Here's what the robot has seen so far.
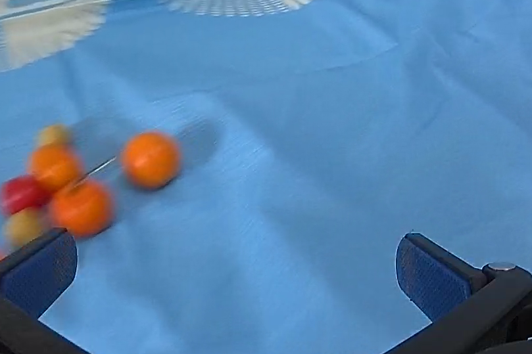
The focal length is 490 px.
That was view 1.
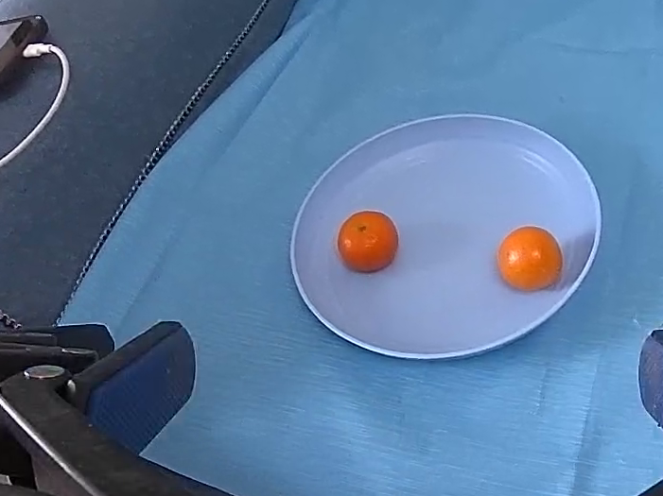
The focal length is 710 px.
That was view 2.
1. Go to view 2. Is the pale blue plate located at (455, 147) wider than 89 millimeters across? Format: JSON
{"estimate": true}
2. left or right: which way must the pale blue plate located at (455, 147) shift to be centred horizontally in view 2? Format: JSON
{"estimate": "left"}
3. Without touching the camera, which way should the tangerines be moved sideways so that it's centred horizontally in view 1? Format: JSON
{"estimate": "right"}
